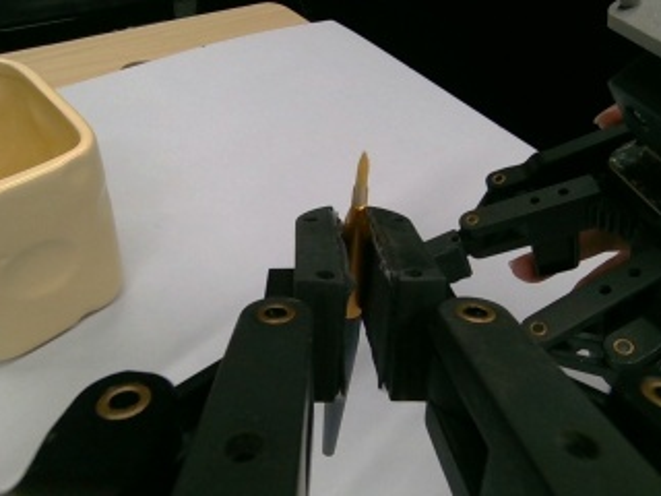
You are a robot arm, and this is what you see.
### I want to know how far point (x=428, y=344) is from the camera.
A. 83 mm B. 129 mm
A

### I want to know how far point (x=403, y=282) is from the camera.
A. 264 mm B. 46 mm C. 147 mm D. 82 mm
D

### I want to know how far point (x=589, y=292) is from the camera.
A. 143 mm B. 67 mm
A

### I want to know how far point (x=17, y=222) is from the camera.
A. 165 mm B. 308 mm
A

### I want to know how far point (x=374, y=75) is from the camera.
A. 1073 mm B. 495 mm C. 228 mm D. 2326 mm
B

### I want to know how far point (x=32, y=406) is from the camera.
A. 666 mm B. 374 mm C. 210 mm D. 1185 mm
C

